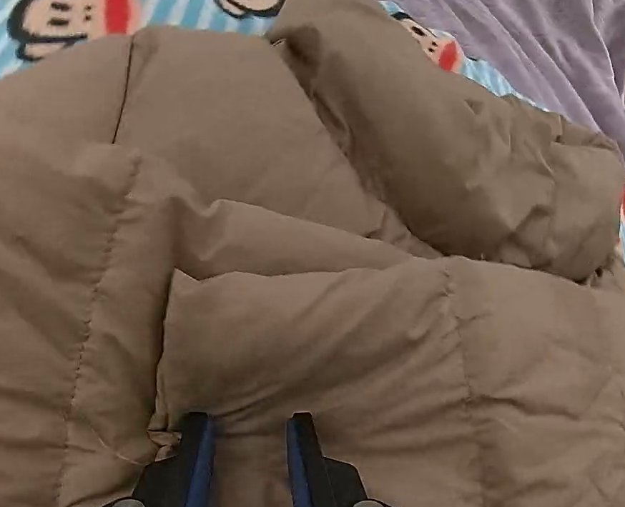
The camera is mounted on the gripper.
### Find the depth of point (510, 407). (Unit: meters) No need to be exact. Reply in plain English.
The depth of point (510, 407) is 0.12 m.

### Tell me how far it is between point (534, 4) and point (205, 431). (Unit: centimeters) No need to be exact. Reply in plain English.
The vector from point (534, 4) to point (205, 431) has a length of 67 cm.

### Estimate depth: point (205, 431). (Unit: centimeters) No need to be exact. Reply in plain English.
From the viewpoint of this photo, point (205, 431) is 9 cm away.

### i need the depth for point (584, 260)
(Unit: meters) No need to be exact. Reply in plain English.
Relative to the camera, point (584, 260) sits at a depth of 0.22 m.

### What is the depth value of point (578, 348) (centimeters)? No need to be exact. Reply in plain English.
The camera sees point (578, 348) at a depth of 15 cm.

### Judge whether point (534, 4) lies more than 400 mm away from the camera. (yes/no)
yes

